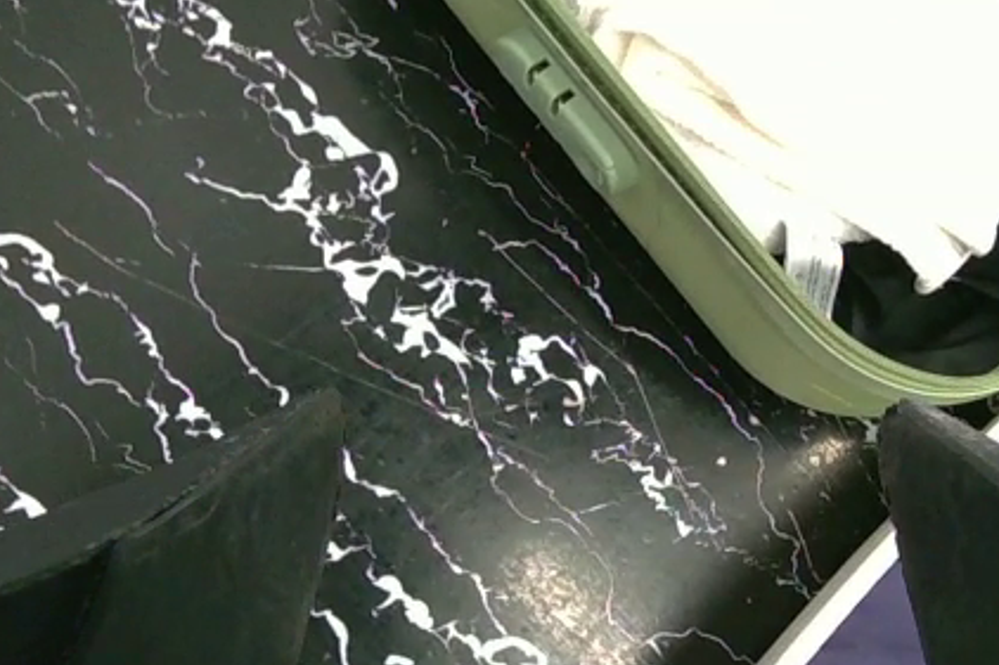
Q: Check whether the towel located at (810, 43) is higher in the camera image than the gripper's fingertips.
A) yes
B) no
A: A
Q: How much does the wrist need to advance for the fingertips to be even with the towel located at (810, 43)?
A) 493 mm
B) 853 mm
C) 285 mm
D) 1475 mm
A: C
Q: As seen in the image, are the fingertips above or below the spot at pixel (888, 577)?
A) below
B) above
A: B
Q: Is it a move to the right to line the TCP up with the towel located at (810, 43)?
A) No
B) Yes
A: B
